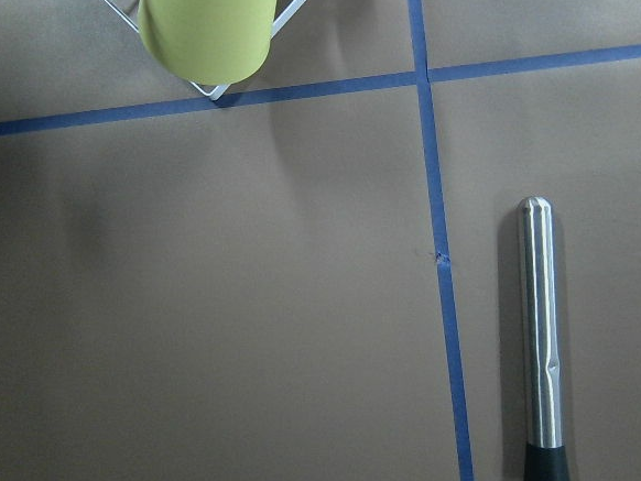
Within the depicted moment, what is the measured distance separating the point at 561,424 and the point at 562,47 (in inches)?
10.57

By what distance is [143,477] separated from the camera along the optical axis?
385mm

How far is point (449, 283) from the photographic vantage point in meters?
0.372

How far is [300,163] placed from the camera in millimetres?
377

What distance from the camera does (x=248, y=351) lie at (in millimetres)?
380

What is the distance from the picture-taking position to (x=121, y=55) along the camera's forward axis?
38.2 centimetres

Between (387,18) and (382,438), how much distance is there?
1.011 feet

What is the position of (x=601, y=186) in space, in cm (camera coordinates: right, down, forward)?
(20.3, -3.9, 36.7)

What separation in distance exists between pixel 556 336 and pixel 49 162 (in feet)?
1.281

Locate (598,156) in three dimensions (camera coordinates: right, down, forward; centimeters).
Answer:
(20.1, -6.1, 36.6)

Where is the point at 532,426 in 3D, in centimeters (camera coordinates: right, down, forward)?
(14.9, 13.1, 35.8)

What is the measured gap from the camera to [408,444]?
37.5cm

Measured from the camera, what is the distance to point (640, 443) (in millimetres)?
367

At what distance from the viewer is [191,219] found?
1.250 feet

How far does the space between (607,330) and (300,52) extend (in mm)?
302

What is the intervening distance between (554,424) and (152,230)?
31.8 cm

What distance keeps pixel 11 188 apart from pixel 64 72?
0.096m

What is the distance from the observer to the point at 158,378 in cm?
38.3
